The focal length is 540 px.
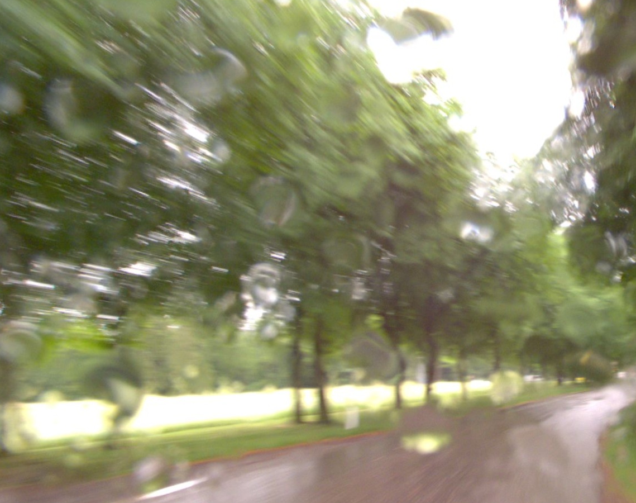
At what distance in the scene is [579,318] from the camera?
45.7 meters

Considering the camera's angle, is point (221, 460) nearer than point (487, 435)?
Yes

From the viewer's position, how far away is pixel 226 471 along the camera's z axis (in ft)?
28.7

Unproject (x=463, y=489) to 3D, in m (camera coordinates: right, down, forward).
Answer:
(1.82, 2.95, 6.31)

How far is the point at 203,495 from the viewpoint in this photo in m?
6.89

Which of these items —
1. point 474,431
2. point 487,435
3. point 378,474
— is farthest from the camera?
point 474,431

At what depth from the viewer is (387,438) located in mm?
12596

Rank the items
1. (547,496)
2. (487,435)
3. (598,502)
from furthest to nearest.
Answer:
(487,435), (547,496), (598,502)

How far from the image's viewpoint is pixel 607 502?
18.1ft

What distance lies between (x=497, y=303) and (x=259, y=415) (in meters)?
15.1

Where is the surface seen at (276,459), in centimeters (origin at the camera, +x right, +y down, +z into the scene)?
(-77, 372, 984)

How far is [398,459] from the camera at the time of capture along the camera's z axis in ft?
29.7

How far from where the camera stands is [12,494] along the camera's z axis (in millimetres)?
8380

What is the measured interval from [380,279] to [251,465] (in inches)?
1027

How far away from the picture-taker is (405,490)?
6479mm

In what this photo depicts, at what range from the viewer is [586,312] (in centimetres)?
4513

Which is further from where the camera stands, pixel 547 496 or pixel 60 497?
pixel 60 497

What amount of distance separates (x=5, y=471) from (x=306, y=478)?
16.8 feet

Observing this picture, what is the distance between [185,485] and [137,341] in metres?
15.7

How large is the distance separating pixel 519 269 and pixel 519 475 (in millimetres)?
20055

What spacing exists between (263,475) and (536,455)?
15.6 ft

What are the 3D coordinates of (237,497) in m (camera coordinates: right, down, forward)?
(-1.00, 2.98, 6.65)

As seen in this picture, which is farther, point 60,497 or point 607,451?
point 607,451
